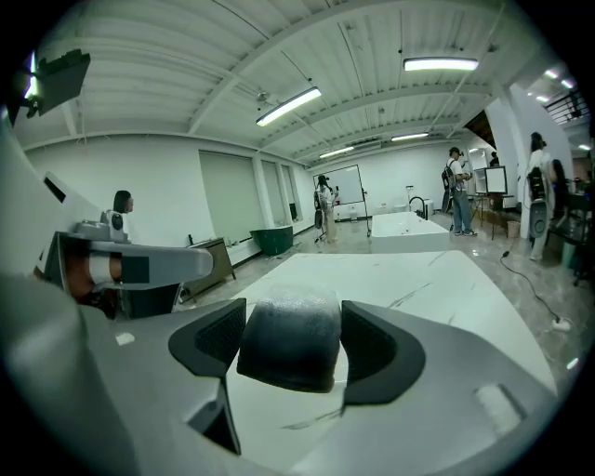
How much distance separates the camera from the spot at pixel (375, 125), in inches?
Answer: 119.2 in
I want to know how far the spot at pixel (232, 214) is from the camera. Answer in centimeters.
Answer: 304.3 cm
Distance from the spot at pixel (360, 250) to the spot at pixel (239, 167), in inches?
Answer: 132.4 in
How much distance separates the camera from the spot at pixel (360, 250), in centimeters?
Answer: 245.4 cm
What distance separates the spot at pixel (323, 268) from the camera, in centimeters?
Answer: 50.1 cm
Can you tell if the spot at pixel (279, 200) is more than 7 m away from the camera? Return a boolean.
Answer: false
